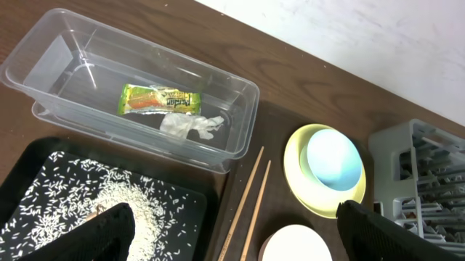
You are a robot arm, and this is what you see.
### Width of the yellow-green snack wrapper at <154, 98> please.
about 5.1 centimeters

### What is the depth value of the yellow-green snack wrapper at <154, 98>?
about 40.9 centimeters

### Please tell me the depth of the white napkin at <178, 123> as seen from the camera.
about 39.0 centimeters

